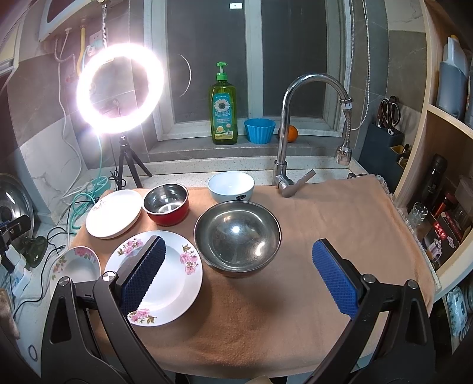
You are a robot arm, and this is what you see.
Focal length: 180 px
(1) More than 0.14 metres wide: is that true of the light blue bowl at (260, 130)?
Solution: No
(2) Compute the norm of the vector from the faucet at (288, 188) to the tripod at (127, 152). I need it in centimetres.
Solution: I get 47.7 centimetres.
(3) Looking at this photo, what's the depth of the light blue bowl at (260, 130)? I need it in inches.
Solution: Around 22.8 inches.
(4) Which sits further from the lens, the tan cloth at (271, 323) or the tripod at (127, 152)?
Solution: It's the tripod.
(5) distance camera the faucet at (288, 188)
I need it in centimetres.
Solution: That's 44.5 centimetres.
